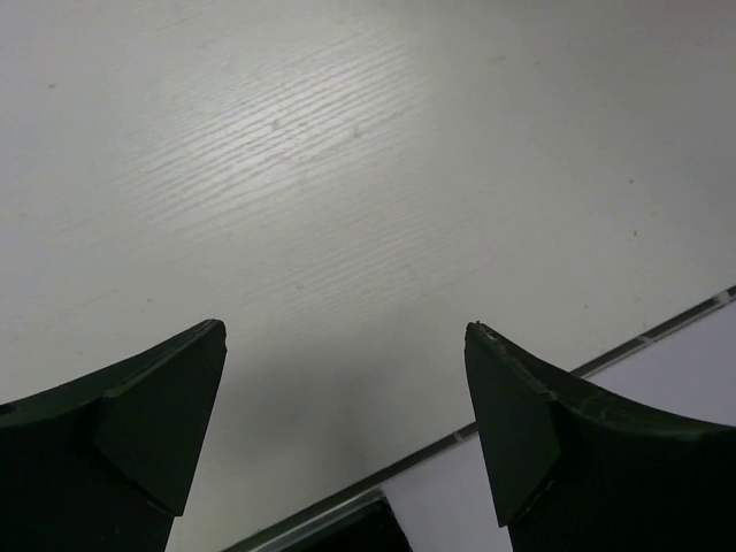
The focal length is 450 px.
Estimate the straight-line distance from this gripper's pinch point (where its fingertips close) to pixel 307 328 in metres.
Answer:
0.14

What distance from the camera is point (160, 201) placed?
0.26 meters

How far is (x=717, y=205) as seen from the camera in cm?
31.1

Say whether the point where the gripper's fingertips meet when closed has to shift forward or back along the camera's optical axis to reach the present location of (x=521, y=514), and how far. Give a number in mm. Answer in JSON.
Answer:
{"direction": "back", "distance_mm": 53}

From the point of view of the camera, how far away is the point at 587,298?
1.001 feet

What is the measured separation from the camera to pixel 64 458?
71 mm

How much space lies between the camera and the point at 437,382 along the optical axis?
297 mm

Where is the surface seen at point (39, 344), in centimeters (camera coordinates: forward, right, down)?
(26.2, -18.8, 3.8)

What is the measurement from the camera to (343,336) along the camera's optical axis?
0.936 ft

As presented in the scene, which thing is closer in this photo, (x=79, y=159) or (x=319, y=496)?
(x=79, y=159)

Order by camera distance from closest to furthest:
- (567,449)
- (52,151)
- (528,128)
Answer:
(567,449) → (52,151) → (528,128)

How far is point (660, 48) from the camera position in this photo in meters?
0.29

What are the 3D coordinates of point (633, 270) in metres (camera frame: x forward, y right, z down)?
(0.308, 0.188, -0.007)

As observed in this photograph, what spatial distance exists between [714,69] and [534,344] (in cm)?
22.2

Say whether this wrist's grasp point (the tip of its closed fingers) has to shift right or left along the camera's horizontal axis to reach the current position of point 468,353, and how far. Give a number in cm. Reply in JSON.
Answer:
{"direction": "right", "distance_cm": 4.1}

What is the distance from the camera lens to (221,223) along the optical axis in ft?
0.88

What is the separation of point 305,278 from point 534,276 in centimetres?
15.0

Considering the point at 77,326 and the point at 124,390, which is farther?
the point at 77,326

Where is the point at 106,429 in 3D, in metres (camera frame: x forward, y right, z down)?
(0.082, -0.046, 0.027)

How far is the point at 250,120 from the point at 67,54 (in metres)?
0.10

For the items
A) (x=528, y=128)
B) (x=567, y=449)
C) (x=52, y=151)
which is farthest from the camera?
(x=528, y=128)

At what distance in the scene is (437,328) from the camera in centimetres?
29.3

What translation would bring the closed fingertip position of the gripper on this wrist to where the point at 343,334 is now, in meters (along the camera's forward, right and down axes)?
(0.136, -0.005, 0.017)

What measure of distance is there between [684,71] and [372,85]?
0.21 metres

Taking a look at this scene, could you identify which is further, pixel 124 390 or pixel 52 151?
pixel 52 151

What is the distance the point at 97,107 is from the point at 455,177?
0.706 ft

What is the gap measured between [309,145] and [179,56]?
8.9cm
